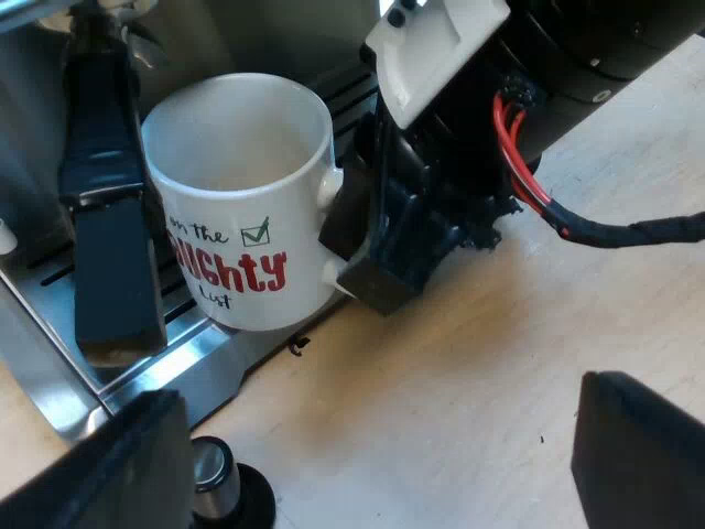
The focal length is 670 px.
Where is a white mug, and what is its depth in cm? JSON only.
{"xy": [237, 198], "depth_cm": 26.5}
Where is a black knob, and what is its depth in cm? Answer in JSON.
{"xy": [220, 486], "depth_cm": 27.7}
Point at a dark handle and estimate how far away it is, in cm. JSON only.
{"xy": [106, 208], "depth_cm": 19.2}
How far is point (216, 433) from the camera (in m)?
0.361
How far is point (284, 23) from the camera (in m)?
0.410
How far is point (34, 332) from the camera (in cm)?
33.3
